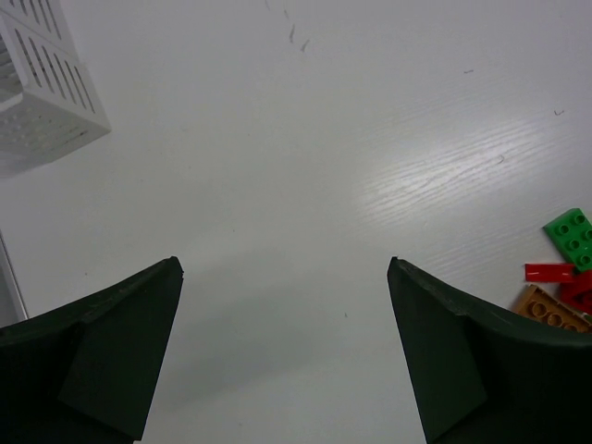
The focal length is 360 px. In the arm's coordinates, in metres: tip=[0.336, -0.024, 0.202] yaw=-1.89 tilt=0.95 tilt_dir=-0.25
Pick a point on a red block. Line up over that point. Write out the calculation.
Red block: pixel (560, 273)
Going straight down, the gripper lands at: (312, 257)
Error right in the picture: about 0.219 m
Error up in the picture: about -0.015 m
Picture right, in the arm's axes = (cos(yaw), sin(yaw)) = (cos(-1.89), sin(-1.89)) = (-0.314, -0.949)
Picture up, in the arm's axes = (-sin(yaw), cos(yaw)) = (0.949, -0.314)
Move = error right * picture right + error up * picture up = 0.219 * (-0.314, -0.949) + (-0.015) * (0.949, -0.314) = (-0.083, -0.203) m
Target = tip + move = (0.336, -0.024) + (-0.083, -0.203) = (0.253, -0.227) m
Distance to move = sqrt((-0.083)^2 + (-0.203)^2) = 0.219 m
Already lined up (within 0.02 m)? 0.219 >= 0.02, so no
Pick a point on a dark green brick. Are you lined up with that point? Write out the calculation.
Dark green brick: pixel (570, 230)
Going straight down, the gripper lands at: (312, 257)
Error right in the picture: about 0.229 m
Error up in the picture: about 0.022 m
Picture right, in the arm's axes = (cos(yaw), sin(yaw)) = (cos(-1.89), sin(-1.89)) = (-0.314, -0.949)
Picture up, in the arm's axes = (-sin(yaw), cos(yaw)) = (0.949, -0.314)
Move = error right * picture right + error up * picture up = 0.229 * (-0.314, -0.949) + 0.022 * (0.949, -0.314) = (-0.051, -0.224) m
Target = tip + move = (0.336, -0.024) + (-0.051, -0.224) = (0.285, -0.248) m
Distance to move = sqrt((-0.051)^2 + (-0.224)^2) = 0.230 m
Lined up (within 0.02 m)? 0.230 >= 0.02, so no
